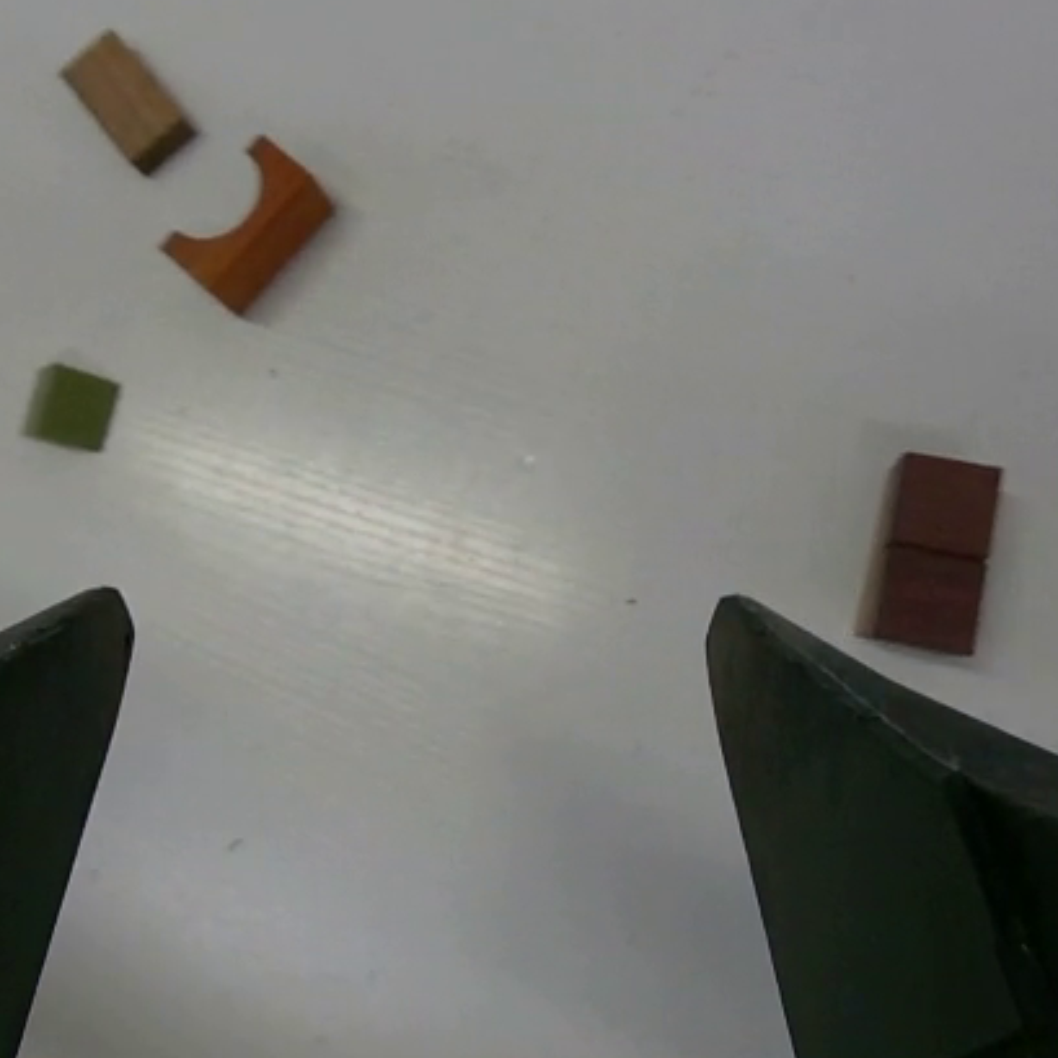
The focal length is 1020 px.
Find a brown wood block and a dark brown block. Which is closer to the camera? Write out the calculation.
Brown wood block: at (115, 84), depth ≈ 42.4 cm
Dark brown block: at (927, 601), depth ≈ 31.6 cm
Depths: 31.6 < 42.4
Answer: dark brown block
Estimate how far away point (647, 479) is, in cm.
36.6
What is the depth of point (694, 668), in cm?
35.1
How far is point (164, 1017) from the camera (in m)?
0.364
